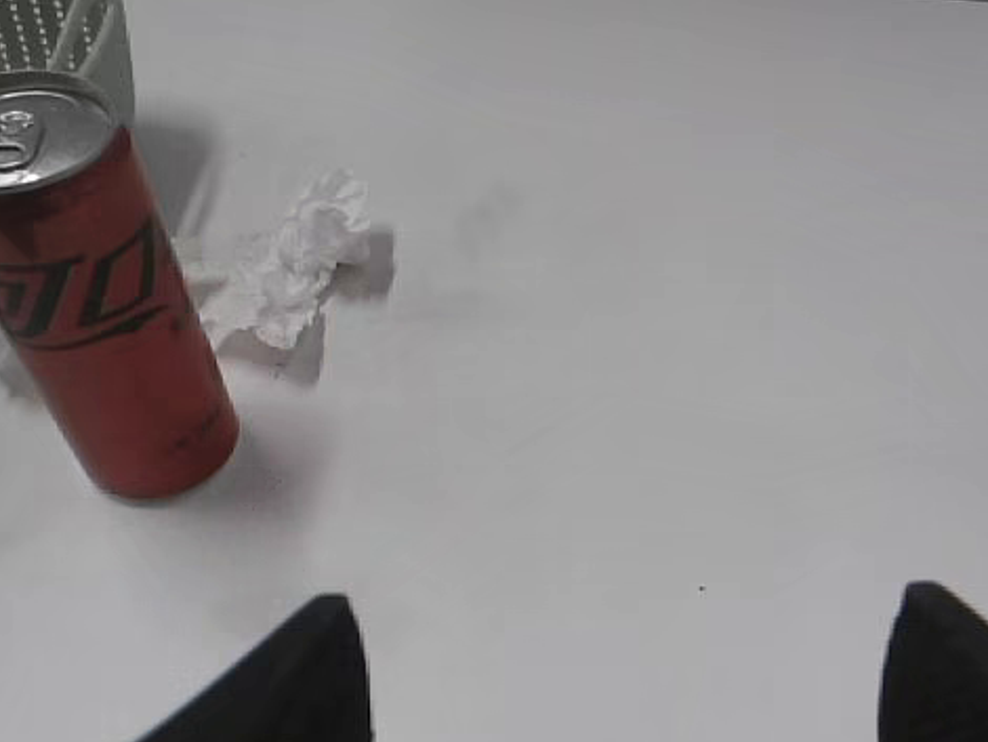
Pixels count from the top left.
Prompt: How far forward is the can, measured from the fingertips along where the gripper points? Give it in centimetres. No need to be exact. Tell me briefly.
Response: 19 centimetres along the approach axis.

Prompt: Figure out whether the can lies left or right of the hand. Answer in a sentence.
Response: I'm going with left.

